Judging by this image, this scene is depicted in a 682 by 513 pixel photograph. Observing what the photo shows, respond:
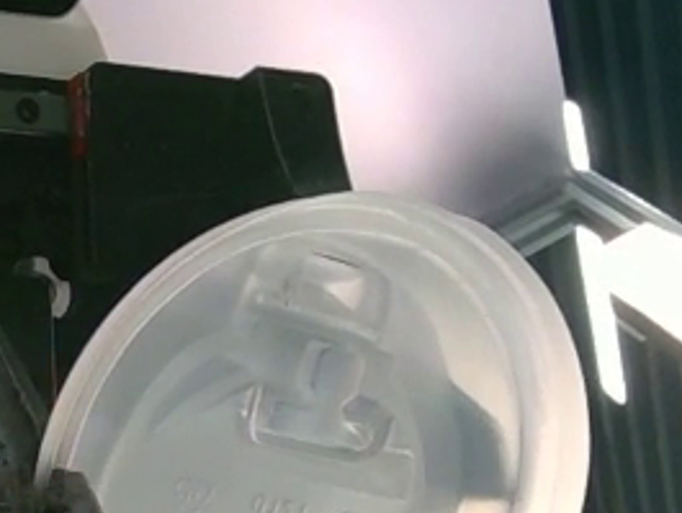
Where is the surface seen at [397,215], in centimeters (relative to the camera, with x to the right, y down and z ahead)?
(0.7, -0.6, 16.5)

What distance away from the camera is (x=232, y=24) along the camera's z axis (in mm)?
754

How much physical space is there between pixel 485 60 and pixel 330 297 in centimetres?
71.9

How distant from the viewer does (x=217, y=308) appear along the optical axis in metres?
0.16

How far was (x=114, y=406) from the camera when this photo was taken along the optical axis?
15.0 cm

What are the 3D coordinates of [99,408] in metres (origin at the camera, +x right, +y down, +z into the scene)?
(-0.033, 0.021, 0.148)

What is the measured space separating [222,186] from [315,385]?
10.5cm

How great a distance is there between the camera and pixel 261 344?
163mm

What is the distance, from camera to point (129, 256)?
246mm

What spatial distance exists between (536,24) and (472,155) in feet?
0.34

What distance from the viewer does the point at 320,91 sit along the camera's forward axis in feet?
0.89

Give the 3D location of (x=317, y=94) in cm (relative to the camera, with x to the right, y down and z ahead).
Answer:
(-0.7, -3.8, 27.2)

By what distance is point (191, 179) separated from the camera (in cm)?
25.9

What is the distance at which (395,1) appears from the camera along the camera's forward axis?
80.5 centimetres

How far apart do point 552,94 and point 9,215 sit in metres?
0.71

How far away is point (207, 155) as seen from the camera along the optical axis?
0.26 meters
